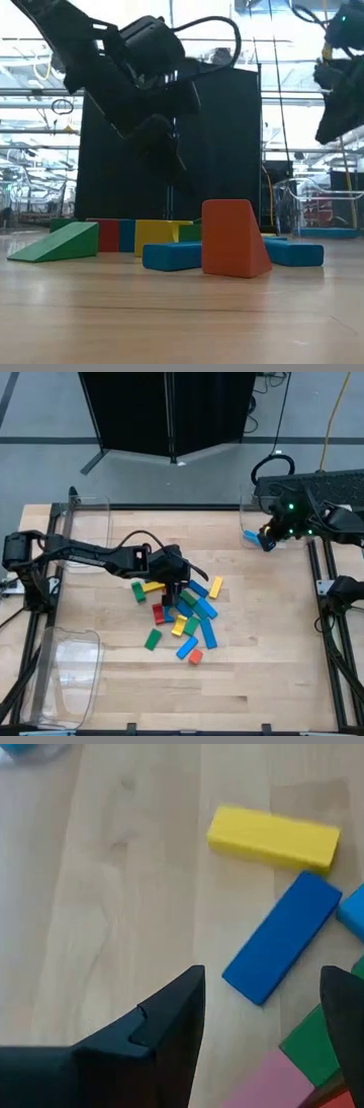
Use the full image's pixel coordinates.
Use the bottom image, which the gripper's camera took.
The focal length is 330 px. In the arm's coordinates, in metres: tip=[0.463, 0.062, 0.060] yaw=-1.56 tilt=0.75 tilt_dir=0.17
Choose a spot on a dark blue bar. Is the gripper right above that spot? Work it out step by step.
Dark blue bar: at (282, 938)
Going straight down, the gripper lands at: (270, 1012)
Gap right in the image ≈ 0.008 m
Gap up in the image ≈ 0.034 m
Image right, in the arm's axes = (cos(yaw), sin(yaw)) = (cos(-1.56), sin(-1.56)) = (0.011, -1.000)
Image up, in the arm's axes = (-sin(yaw), cos(yaw)) = (1.000, 0.011)
Move = gap right · image right + gap up · image up = 0.008 · (0.011, -1.000) + 0.034 · (1.000, 0.011) = (0.034, -0.008) m
Target = tip + move = (0.463, 0.062) + (0.034, -0.008) = (0.497, 0.054) m
Distance to move = √(0.034² + (-0.008)²) = 0.035 m
Lined up (within 0.02 m)? 0.035 ≥ 0.02, so no
